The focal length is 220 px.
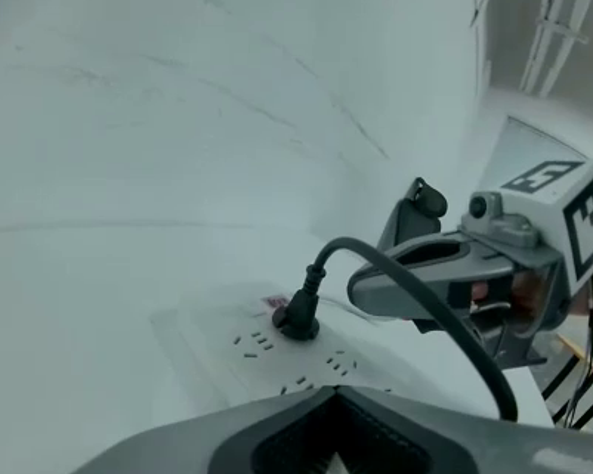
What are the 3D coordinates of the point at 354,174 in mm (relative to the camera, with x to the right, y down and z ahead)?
(167, -190, 653)

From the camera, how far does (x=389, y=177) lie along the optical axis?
863 mm

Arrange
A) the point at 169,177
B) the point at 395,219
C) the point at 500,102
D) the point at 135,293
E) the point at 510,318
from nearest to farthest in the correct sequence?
the point at 510,318 → the point at 135,293 → the point at 169,177 → the point at 395,219 → the point at 500,102

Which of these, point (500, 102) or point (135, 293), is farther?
point (500, 102)

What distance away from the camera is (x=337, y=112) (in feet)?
1.584

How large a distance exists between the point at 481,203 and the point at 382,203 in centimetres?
83.2

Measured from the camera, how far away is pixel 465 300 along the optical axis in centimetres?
10.0

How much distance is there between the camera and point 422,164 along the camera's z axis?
1.120 metres

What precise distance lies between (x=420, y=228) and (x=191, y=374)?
52.79 inches

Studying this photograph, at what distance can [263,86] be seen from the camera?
0.338 metres

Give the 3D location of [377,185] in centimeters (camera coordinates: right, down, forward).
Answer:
(30.2, -20.5, 81.6)

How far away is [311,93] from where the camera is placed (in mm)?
408

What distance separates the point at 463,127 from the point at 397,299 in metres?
2.313

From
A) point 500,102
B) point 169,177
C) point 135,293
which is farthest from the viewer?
point 500,102

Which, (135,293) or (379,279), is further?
(135,293)

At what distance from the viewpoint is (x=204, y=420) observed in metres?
0.061

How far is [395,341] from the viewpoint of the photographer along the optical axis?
0.227 m

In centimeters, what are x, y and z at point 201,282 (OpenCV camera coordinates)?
(-9.8, 4.4, 22.5)

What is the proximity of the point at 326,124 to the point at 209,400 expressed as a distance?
0.514 meters

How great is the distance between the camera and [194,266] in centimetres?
24.8

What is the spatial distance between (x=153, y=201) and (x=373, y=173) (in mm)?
659

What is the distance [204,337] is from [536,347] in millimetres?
249

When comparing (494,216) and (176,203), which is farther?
(176,203)
